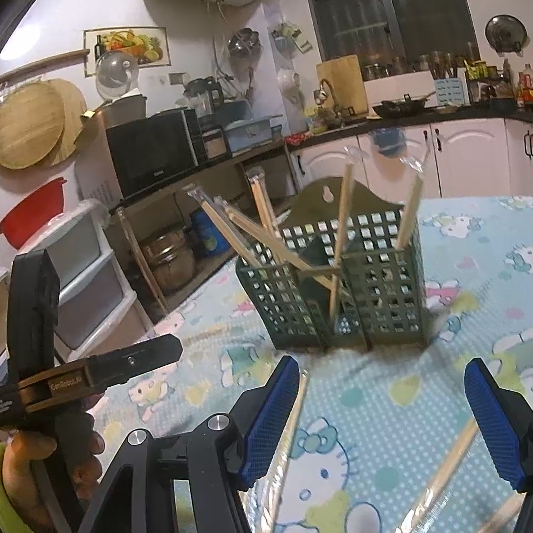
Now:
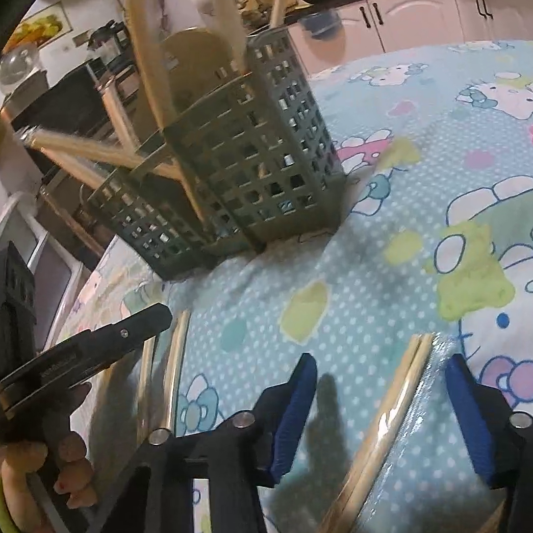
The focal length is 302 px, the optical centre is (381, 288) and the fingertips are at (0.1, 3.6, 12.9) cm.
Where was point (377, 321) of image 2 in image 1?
[451, 401]
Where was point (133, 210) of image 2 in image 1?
[280, 294]
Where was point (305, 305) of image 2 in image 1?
[405, 386]
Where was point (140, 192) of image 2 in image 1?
[297, 287]
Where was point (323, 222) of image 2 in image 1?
[417, 340]
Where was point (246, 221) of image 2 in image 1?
[367, 328]
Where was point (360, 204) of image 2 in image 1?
[442, 333]
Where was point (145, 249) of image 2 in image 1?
[272, 322]
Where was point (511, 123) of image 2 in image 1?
out of view
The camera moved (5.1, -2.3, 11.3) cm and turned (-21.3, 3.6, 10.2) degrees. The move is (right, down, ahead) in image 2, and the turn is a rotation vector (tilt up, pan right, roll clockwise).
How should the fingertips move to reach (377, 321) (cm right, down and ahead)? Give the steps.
Match in image 1: (451, 401)
Lens distortion: too large to triangulate
Estimated depth ≈ 13.6 cm
Right of the camera = (x - centre x) · depth / focal length = (377 - 381) · 13.6 / 302 = -0.2 cm
Down from the camera = (y - centre y) · depth / focal length = (321 - 288) · 13.6 / 302 = 1.5 cm
Offset = (right, down, depth) - fingertips = (-0.2, 1.5, 13.6) - (0.1, 3.6, 12.9) = (-0.3, -2.1, 0.7) cm
Between the fingers? no
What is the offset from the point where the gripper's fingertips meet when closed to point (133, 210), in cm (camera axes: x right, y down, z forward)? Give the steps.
Match in image 1: (280, 294)
Lens distortion: too large to triangulate
Estimated depth ≈ 15.1 cm
Right of the camera ≈ -17.3 cm
Down from the camera ≈ -5.4 cm
Offset = (right, down, depth) - fingertips = (-17.3, -5.4, 15.1) - (0.1, 3.6, 12.9) = (-17.4, -9.0, 2.2) cm
Between the fingers? no
